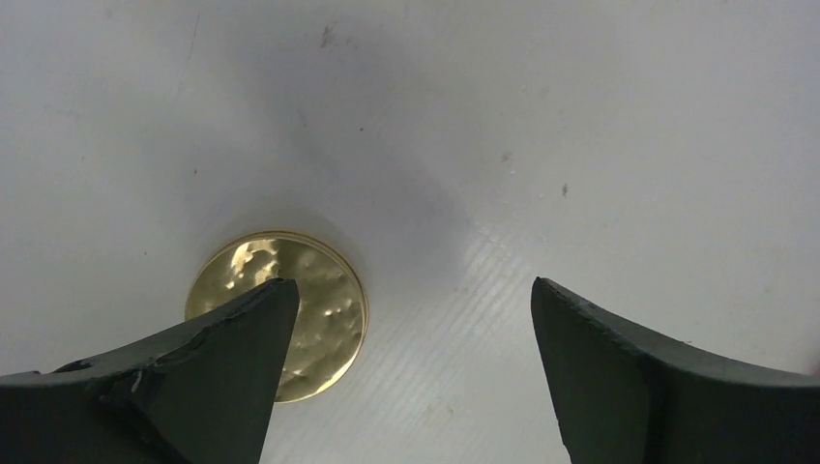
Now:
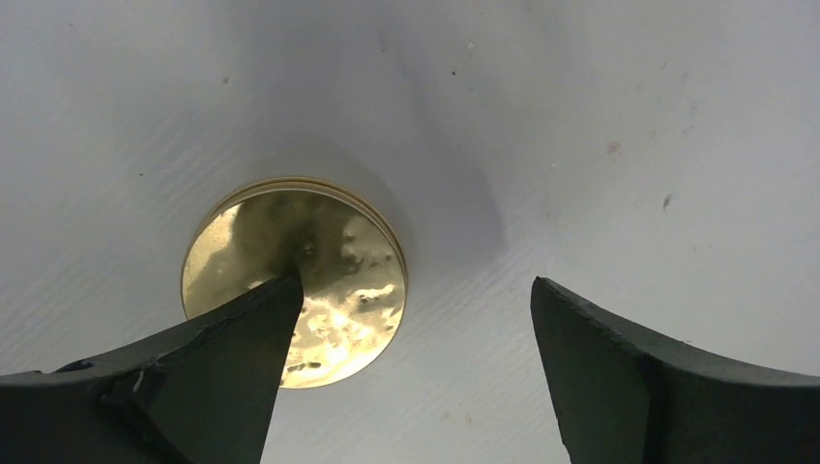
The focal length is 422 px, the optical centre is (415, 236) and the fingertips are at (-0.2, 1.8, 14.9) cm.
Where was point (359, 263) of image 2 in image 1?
[319, 287]
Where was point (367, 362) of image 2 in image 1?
[344, 370]
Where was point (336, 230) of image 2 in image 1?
[295, 264]
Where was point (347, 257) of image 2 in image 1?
[308, 284]
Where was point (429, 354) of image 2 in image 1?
[400, 357]
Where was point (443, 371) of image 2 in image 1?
[415, 370]
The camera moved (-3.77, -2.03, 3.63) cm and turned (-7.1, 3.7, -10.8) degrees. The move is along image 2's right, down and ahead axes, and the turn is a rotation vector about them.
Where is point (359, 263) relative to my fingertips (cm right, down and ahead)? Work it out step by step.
Same point in image 1: (319, 287)
Lens distortion: small
Corrected for the turn = (319, 287) rotated by (7.1, -3.7, 10.8) degrees = (287, 214)
Parallax in x = 287 − 359 = -72 px
Pixels from centre = 287 − 415 = -128 px
Depth = (focal length × move right − pixels from centre × move ahead) ÷ parallax = (422 × (-3.77) − (-128) × 3.63) ÷ (-72) = (-1590.94 − (-464.64)) ÷ (-72) = -1126.3 ÷ (-72) = 15.6 cm
Right of the camera = (x − centre x) × depth ÷ focal length = (359 − 415) × 15.6 ÷ 422 = -2.1 cm
Down from the camera = (y − centre y) × depth ÷ focal length = (263 − 236) × 15.6 ÷ 422 = 1.0 cm
Offset = (right, down, depth) − fingertips = (-2.1, 1.0, 15.6) − (-0.2, 1.8, 14.9) = (-1.9, -0.8, 0.7) cm
Between the fingers? maybe
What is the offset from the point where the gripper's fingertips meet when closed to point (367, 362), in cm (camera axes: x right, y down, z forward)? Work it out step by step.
Same point in image 1: (344, 370)
Lens distortion: small
Corrected for the turn = (344, 370) rotated by (7.1, -3.7, 10.8) degrees = (299, 298)
Parallax in x = 299 − 367 = -68 px
Pixels from centre = 299 − 415 = -116 px
Depth = (focal length × move right − pixels from centre × move ahead) ÷ parallax = (422 × (-3.77) − (-116) × 3.63) ÷ (-68) = (-1590.94 − (-421.08)) ÷ (-68) = -1169.86 ÷ (-68) = 17.2 cm
Right of the camera = (x − centre x) × depth ÷ focal length = (367 − 415) × 17.2 ÷ 422 = -2.0 cm
Down from the camera = (y − centre y) × depth ÷ focal length = (362 − 236) × 17.2 ÷ 422 = 5.1 cm
Offset = (right, down, depth) − fingertips = (-2.0, 5.1, 17.2) − (-0.2, 1.8, 14.9) = (-1.8, 3.3, 2.3) cm
Between the fingers? no
